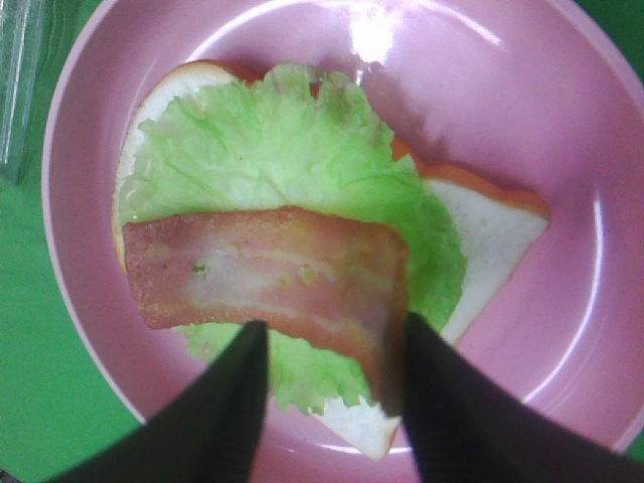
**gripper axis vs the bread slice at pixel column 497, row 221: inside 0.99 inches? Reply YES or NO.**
NO.

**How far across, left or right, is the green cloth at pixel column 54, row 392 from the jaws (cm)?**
13.8 centimeters to the left.

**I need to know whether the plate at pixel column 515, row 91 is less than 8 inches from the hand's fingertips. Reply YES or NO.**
YES.

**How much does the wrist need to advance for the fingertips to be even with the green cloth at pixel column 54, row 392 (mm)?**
119 millimeters.

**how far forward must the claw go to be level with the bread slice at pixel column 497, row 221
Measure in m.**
0.031 meters.

